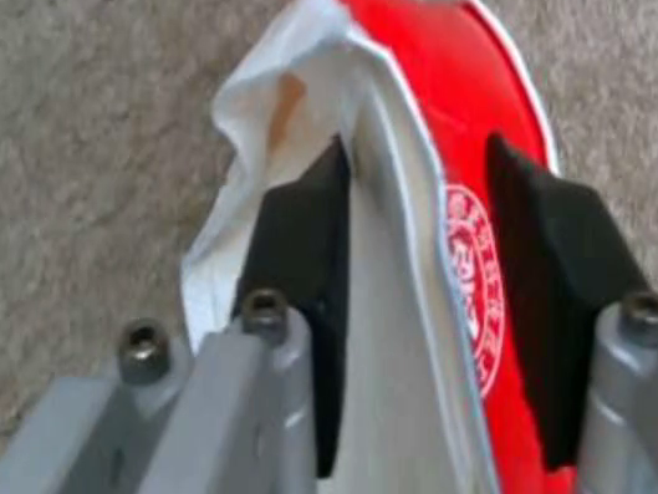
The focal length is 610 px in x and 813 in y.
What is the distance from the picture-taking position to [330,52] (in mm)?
131

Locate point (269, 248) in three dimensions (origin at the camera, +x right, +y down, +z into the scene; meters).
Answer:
(-0.009, 0.000, 0.097)

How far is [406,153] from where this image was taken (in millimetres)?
128

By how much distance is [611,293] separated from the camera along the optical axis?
0.086 meters

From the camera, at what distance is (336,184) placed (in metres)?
0.112

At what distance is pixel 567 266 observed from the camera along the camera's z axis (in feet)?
0.298

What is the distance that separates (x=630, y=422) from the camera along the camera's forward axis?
8.2 cm

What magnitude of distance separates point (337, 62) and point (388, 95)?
0.042ft

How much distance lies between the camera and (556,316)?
9.2cm

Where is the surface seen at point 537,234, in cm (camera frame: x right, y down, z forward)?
(3.6, -0.2, 10.1)

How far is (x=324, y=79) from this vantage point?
0.442 ft

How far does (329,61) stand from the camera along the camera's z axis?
0.132 meters

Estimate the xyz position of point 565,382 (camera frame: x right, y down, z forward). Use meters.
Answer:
(0.036, 0.016, 0.091)
